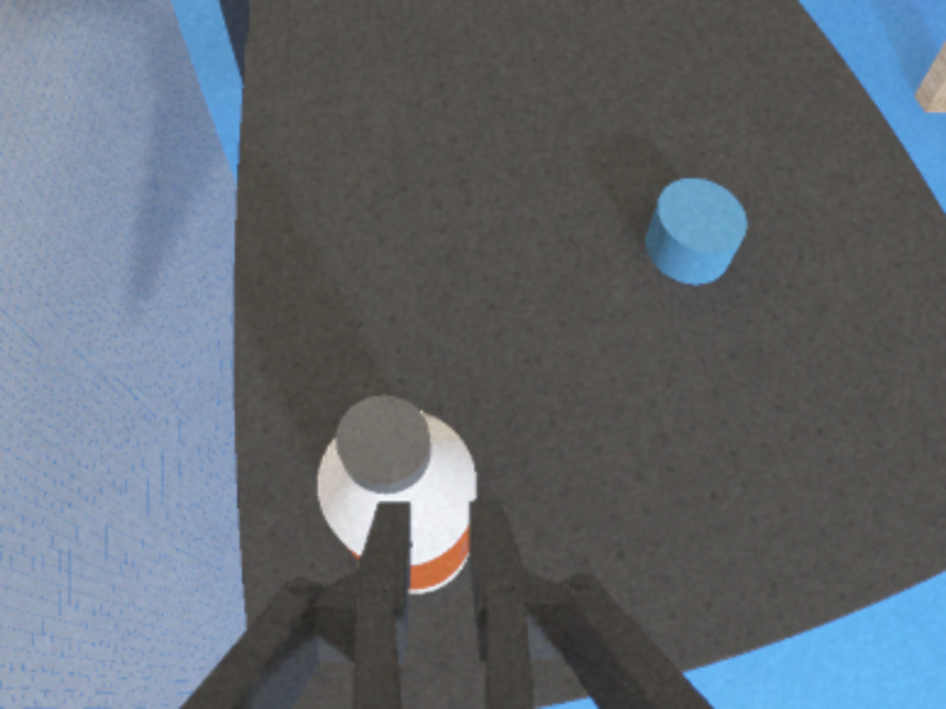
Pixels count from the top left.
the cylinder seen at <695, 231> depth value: 17 inches.
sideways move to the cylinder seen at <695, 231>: Right by 6 inches.
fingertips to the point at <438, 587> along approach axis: 6 inches.
